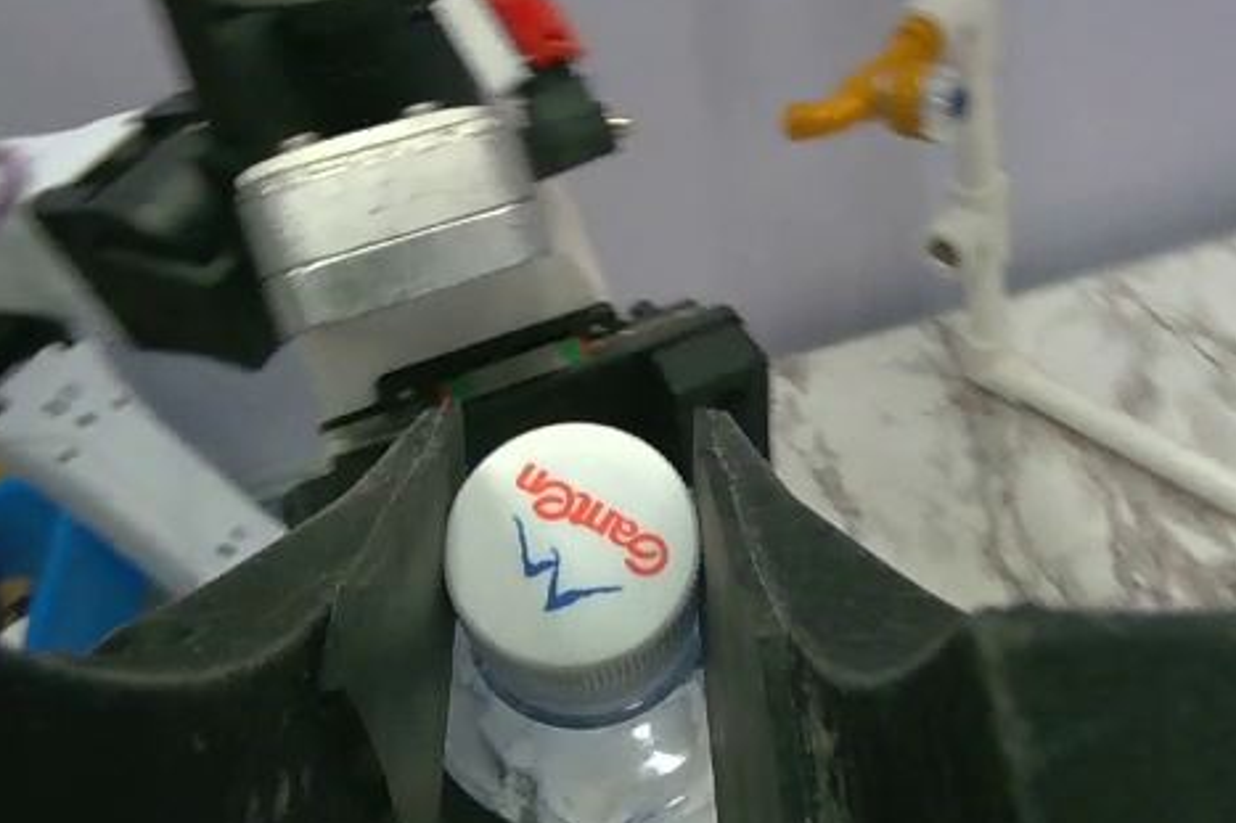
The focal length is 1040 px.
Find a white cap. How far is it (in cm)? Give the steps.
Position in the image: (573, 533)
Endpoints: (571, 424), (571, 721)
Span in pixels = 721 - 424 = 297 px
Physical span: about 3.4 cm
Depth = focal length * physical span / span in pixels = 1040 * 3.4 / 297 = 11.9 cm
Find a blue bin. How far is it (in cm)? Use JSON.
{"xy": [88, 591], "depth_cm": 68.5}
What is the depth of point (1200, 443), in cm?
65.5
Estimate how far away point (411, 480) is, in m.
0.113
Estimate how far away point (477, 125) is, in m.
0.152
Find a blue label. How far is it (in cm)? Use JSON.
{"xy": [559, 599], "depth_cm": 11.3}
